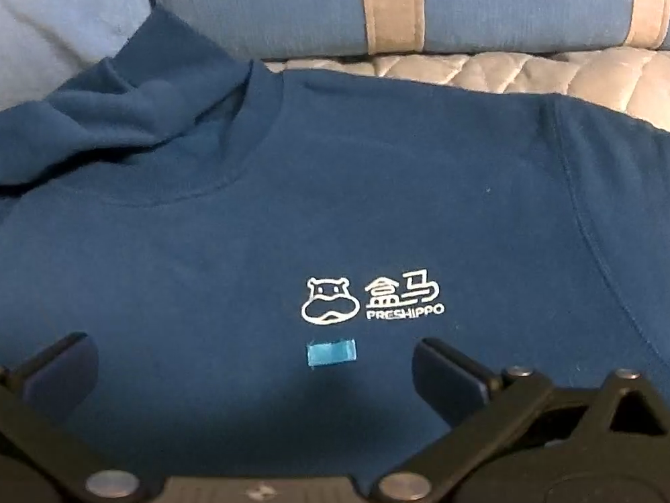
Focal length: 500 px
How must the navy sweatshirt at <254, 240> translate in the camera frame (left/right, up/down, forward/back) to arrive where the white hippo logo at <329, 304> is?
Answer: 1.3 inches right, 1.0 inches down and 1.3 inches back
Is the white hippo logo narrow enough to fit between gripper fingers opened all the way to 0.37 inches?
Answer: no
